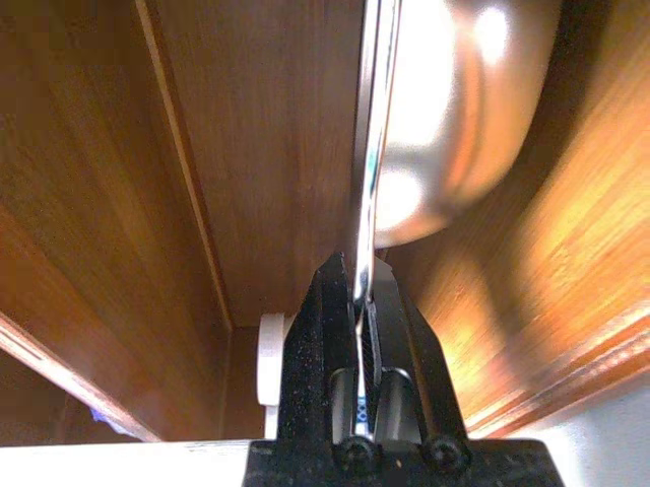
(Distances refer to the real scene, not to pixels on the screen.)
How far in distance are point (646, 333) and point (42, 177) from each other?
0.604ft

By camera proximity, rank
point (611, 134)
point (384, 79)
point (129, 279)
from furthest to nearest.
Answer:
point (129, 279)
point (611, 134)
point (384, 79)

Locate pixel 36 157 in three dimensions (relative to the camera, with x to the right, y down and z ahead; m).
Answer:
(-0.092, -0.028, 0.128)

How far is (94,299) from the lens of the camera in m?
0.17

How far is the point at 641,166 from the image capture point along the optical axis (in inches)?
3.76

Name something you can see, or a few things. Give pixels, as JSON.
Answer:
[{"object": "white bottle", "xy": [271, 368]}]

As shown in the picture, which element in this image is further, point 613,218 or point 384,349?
point 613,218

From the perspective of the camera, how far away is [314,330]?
7.8 cm

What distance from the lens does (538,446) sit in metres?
0.06

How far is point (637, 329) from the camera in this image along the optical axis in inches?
4.12

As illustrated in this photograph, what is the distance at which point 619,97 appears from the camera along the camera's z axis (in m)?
0.10

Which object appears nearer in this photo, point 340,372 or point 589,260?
point 340,372

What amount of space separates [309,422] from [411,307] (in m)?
0.03

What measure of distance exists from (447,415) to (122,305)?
17.7 cm

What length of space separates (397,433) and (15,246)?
12.0 centimetres

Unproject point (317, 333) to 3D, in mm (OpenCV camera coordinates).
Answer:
(0, 17, 77)

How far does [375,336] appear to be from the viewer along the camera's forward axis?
0.08 metres

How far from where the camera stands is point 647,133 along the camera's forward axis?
0.304ft
